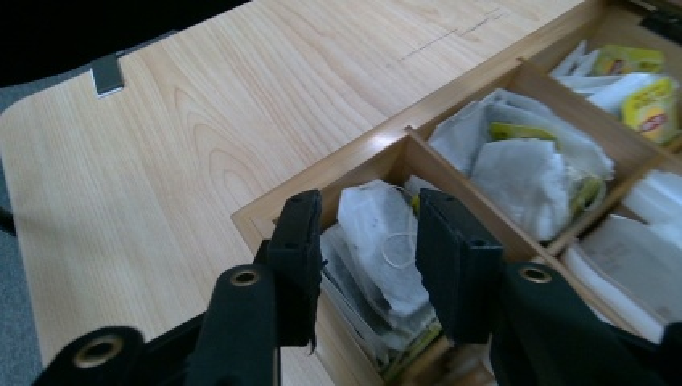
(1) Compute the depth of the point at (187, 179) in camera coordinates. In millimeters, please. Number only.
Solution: 232
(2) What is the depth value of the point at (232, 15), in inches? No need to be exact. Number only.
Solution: 13
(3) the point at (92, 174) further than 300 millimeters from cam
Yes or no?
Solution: No
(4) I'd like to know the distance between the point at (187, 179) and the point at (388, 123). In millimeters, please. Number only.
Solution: 150
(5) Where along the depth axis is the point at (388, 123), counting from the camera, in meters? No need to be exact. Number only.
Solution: 0.15
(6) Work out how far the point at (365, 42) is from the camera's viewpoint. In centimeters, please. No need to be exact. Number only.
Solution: 29
